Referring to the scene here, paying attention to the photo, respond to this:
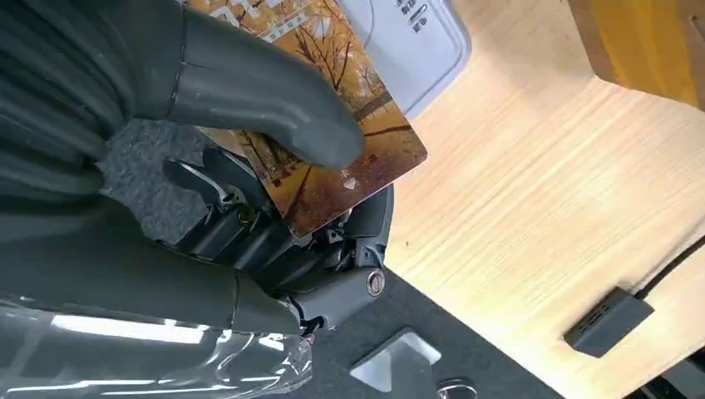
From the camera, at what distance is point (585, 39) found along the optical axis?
18.3 centimetres

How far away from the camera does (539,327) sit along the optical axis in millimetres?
332

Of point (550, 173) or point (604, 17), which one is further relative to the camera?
point (550, 173)

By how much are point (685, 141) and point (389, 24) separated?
23.9 centimetres

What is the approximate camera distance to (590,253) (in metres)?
0.293

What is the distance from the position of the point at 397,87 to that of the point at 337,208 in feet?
0.265

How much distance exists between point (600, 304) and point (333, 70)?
0.349 metres

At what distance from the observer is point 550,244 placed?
0.272 meters

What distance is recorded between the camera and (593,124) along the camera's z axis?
0.720ft

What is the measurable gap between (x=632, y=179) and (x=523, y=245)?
0.090 meters

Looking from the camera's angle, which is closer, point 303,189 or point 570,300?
point 303,189

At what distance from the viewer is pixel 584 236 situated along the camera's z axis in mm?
278

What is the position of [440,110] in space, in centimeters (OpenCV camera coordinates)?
(4.5, -4.8, 18.7)

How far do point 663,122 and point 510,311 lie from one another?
17.7cm

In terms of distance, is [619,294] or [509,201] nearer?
[509,201]

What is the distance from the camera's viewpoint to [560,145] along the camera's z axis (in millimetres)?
221

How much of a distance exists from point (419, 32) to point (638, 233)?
0.877ft

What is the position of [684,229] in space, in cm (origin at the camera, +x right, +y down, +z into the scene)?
(28.8, 2.4, 30.9)

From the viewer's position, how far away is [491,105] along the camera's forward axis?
194mm

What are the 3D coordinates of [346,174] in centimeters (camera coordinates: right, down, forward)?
(-0.2, -0.9, 12.2)

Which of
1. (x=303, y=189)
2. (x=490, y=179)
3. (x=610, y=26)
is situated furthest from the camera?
(x=490, y=179)

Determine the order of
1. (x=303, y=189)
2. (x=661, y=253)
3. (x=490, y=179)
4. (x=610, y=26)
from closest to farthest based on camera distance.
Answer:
(x=303, y=189)
(x=610, y=26)
(x=490, y=179)
(x=661, y=253)

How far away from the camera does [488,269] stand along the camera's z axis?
0.882 feet
